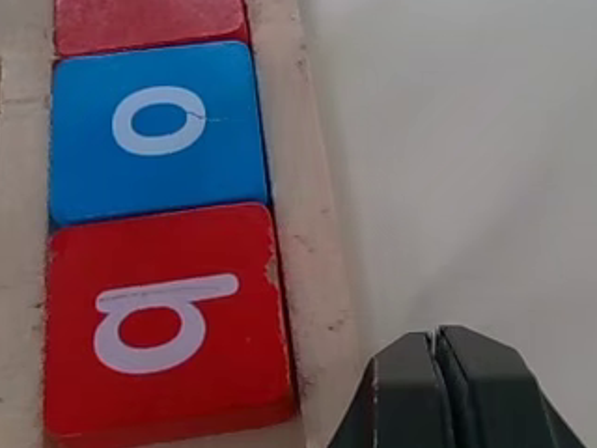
| the surface at x=450, y=417 distance from viewpoint | 71 mm. |
| the surface at x=547, y=105 z distance from camera | 132 mm. |
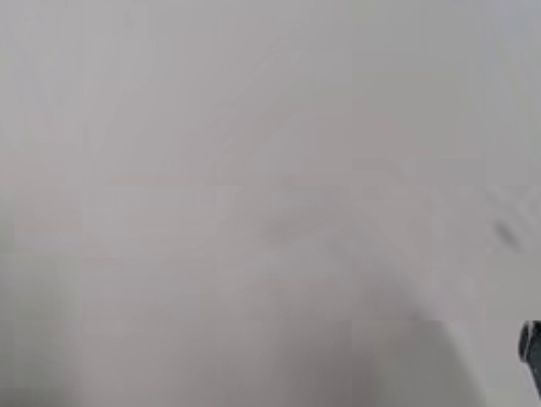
| the surface at x=304, y=342 distance from viewpoint | 136 mm. |
| the surface at x=173, y=399 z distance from camera | 127 mm. |
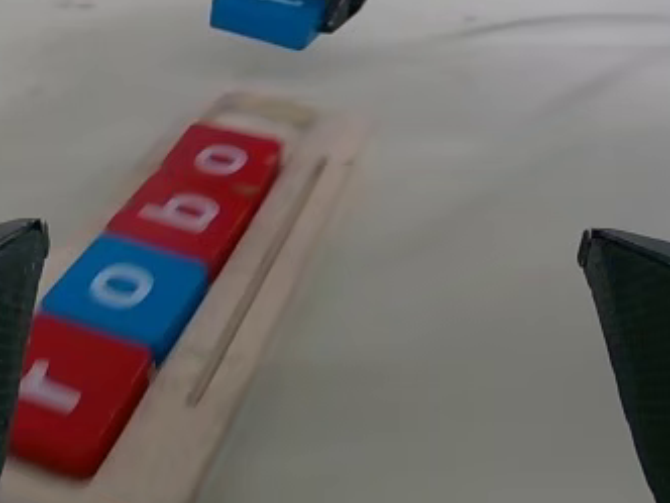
| the surface at x=648, y=461 distance from viewpoint | 94 mm. |
| the surface at x=85, y=227 z distance from camera | 234 mm. |
